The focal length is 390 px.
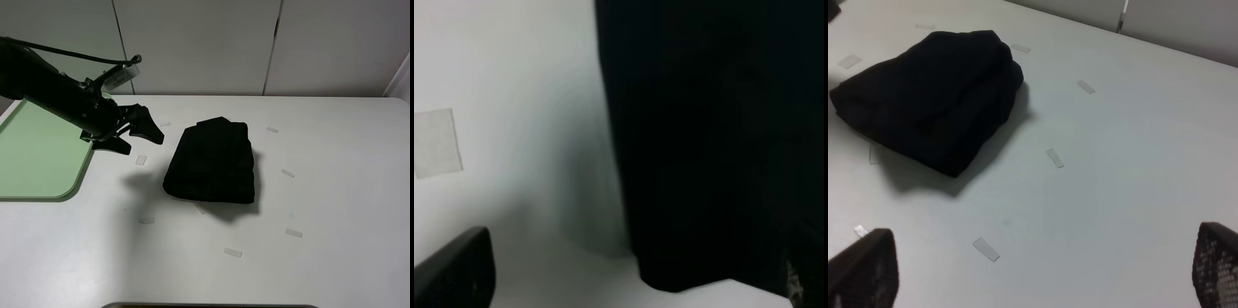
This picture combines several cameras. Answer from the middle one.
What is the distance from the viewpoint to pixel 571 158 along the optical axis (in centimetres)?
21.1

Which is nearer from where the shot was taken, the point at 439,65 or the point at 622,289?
the point at 439,65

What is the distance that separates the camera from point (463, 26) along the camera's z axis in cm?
18.4

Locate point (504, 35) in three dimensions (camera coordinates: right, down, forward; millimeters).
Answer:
(-56, -58, 194)

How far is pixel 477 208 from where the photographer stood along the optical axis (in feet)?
0.62

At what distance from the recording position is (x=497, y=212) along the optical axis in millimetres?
192

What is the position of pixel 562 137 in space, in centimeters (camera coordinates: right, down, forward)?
(-3.0, -0.8, 20.9)

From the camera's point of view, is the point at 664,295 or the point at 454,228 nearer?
the point at 454,228

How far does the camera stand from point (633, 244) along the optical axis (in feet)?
0.73

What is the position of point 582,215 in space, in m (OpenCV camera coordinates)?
(-0.020, 0.035, 0.213)

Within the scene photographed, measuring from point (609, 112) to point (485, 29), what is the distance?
0.249 ft

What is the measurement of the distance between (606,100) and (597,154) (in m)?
0.03

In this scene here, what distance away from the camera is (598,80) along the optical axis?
0.22m

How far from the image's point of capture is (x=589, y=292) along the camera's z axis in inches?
8.35

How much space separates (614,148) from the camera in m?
0.22

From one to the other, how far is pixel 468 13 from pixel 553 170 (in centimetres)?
8.6

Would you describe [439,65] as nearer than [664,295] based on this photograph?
Yes

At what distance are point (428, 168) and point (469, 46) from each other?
0.06 meters

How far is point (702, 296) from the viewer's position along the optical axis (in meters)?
0.24

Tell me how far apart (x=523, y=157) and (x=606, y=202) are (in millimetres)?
52

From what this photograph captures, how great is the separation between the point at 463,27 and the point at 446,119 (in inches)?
1.73
